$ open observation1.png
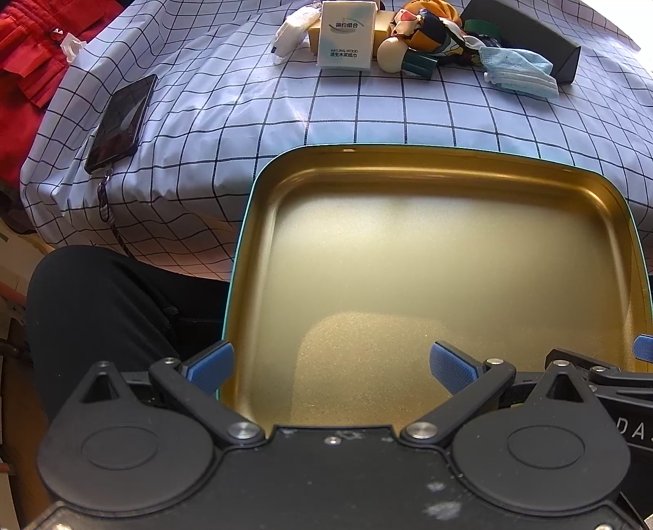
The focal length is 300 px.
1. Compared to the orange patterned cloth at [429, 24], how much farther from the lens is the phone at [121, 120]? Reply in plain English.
Seen from the camera, the phone at [121, 120] lies further off than the orange patterned cloth at [429, 24] by about 2.6 in.
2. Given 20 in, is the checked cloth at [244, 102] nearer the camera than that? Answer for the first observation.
Yep
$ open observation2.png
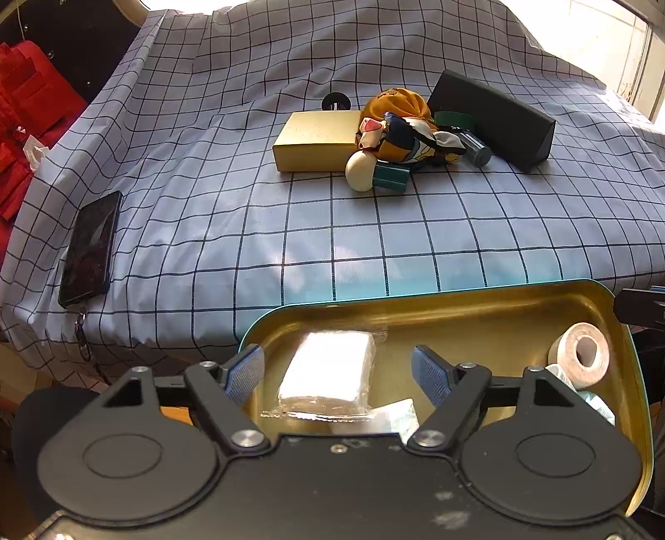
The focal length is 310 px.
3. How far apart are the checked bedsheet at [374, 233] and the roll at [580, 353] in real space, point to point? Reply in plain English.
The checked bedsheet at [374, 233] and the roll at [580, 353] are 8.0 in apart.
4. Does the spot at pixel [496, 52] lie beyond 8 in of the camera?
Yep
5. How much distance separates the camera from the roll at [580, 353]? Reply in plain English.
The distance between the lens and the roll at [580, 353] is 7.2 in.
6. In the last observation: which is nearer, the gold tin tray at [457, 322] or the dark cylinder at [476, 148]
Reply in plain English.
Of the gold tin tray at [457, 322] and the dark cylinder at [476, 148], the camera is closer to the gold tin tray.
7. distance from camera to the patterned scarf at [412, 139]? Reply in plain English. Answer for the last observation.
In camera coordinates, the patterned scarf at [412, 139] has a depth of 10.6 in.
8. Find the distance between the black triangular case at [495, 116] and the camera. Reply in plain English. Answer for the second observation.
From where the picture was taken, the black triangular case at [495, 116] is about 12.1 in away.
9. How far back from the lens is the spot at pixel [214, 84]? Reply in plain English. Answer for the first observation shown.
The camera sees the spot at pixel [214, 84] at a depth of 11.4 in.
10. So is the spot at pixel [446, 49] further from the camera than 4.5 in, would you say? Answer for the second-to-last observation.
Yep
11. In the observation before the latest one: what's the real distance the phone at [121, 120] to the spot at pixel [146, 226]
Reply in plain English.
As the crow flies, the phone at [121, 120] to the spot at pixel [146, 226] is 5.9 in.
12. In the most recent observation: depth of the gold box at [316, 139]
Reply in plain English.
The depth of the gold box at [316, 139] is 11.6 in.
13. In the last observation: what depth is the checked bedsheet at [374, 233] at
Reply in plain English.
The distance from the camera to the checked bedsheet at [374, 233] is 10.4 in.
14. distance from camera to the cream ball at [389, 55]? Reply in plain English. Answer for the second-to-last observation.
The estimated depth of the cream ball at [389, 55] from the camera is 9.4 in.
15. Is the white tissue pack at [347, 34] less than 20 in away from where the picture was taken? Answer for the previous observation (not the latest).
Yep
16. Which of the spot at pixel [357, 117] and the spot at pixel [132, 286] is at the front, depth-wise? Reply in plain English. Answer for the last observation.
Of the two, the spot at pixel [357, 117] and the spot at pixel [132, 286], the one nearest the camera is the spot at pixel [132, 286].
